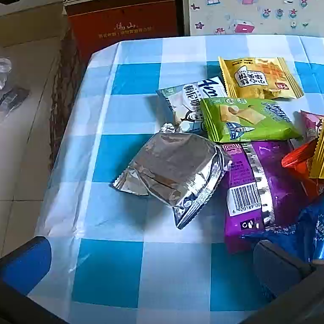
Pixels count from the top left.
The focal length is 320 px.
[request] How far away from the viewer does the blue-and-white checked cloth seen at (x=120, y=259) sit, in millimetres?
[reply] 249 mm
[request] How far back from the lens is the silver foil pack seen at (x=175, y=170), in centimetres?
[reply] 24.1 cm
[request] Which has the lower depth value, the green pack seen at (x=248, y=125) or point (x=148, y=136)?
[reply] The green pack seen at (x=248, y=125)
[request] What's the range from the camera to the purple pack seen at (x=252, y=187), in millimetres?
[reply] 239 mm
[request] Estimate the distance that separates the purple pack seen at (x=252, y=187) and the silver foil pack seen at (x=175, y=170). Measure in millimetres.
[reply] 62 mm
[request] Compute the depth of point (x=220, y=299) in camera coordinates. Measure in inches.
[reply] 8.8 in
